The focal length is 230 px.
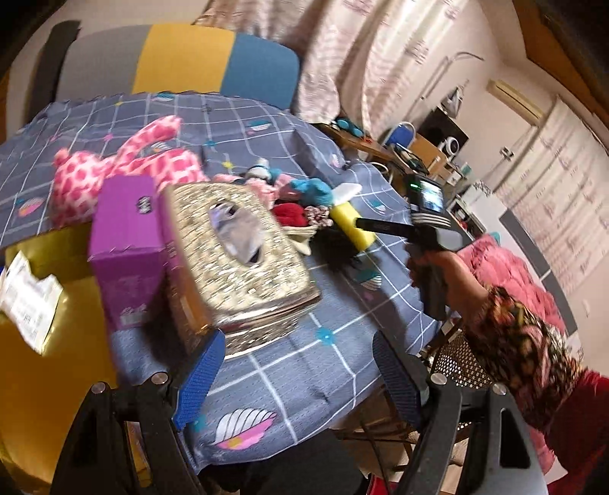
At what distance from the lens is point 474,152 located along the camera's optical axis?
2051 millimetres

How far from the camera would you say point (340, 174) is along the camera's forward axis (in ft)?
2.05

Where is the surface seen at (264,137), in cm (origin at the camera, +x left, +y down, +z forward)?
(10.4, -38.8, 63.0)

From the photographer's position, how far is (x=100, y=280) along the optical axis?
128 mm

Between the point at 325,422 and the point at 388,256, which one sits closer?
the point at 325,422

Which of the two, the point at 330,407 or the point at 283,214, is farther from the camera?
the point at 283,214

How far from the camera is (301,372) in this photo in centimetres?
24.9

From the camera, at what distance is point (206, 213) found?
0.20m

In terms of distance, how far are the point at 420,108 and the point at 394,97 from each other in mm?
772

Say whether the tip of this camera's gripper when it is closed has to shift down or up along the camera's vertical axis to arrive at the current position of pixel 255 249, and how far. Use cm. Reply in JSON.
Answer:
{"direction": "up", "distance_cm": 4.8}

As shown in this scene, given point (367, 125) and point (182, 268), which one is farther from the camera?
point (367, 125)

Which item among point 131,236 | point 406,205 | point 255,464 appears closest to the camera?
point 131,236

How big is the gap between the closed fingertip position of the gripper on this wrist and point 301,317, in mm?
83

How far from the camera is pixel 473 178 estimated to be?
87.24 inches

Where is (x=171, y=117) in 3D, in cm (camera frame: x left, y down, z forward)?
(17.6, -20.3, 23.9)

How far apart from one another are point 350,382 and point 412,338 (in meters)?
0.18

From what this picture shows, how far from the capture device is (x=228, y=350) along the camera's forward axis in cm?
18.1

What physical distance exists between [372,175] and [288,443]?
77.5 centimetres

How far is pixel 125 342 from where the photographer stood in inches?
7.07

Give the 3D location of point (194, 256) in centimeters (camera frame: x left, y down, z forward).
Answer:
(7.8, -0.7, 16.3)

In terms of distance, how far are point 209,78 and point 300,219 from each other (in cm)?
84.3

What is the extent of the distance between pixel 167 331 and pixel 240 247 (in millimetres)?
121

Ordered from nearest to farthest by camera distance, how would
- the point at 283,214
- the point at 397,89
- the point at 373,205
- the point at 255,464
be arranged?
the point at 255,464 → the point at 283,214 → the point at 373,205 → the point at 397,89

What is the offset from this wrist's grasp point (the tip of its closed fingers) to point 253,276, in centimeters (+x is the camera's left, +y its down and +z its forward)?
(3.4, -2.7, 4.6)

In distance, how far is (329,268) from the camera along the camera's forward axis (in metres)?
0.39

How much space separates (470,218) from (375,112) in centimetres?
184.5

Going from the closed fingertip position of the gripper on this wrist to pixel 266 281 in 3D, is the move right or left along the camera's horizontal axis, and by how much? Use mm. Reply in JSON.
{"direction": "left", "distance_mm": 25}
